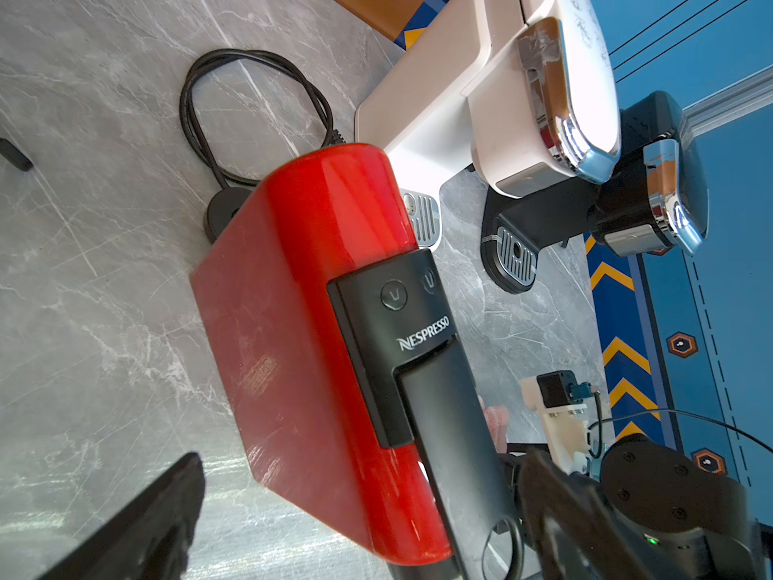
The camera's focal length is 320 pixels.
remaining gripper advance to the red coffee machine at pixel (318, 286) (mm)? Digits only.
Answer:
68
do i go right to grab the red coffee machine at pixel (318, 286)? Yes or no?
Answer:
no
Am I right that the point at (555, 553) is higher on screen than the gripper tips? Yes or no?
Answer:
no
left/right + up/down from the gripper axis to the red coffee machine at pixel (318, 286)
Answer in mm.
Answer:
left by 21, up by 21
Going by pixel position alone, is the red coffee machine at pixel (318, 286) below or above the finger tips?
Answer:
above
